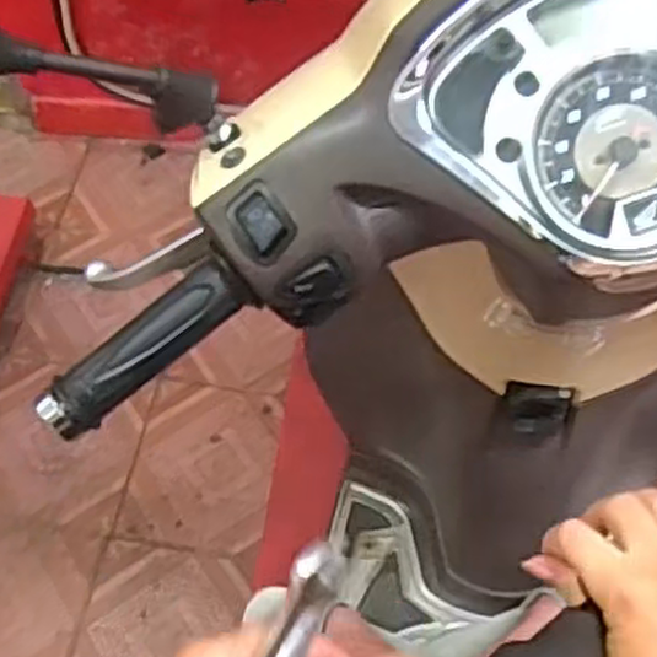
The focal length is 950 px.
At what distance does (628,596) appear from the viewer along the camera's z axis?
1.405ft

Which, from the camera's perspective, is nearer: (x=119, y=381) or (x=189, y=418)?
(x=119, y=381)

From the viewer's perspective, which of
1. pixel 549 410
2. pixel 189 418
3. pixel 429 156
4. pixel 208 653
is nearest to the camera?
pixel 208 653

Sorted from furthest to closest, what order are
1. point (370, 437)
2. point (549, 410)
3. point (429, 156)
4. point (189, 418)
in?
point (189, 418)
point (370, 437)
point (549, 410)
point (429, 156)

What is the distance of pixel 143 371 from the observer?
508 mm

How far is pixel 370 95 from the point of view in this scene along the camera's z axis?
1.532ft

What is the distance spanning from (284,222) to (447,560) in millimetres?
670

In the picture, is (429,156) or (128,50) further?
(128,50)

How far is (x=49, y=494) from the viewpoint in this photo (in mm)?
1602

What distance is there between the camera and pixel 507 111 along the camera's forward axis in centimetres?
46.8

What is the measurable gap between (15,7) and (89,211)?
40.4 cm

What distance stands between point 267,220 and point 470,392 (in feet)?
1.520

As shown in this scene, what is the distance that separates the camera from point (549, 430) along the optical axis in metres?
0.857

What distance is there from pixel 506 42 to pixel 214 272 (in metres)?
0.184

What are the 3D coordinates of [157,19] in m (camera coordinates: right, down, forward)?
(-0.317, -0.574, 1.770)

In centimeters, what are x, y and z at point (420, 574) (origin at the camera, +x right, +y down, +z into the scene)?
(10.7, 28.7, 109.7)

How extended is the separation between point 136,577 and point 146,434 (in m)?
0.245

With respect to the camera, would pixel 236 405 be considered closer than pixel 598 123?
No

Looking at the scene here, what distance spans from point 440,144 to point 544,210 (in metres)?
0.062

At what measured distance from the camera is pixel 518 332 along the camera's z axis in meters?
0.816

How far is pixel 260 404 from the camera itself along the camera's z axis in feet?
5.518

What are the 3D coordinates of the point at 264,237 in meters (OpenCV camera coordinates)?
(-0.031, -0.045, 0.466)

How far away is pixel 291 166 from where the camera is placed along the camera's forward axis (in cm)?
47.3
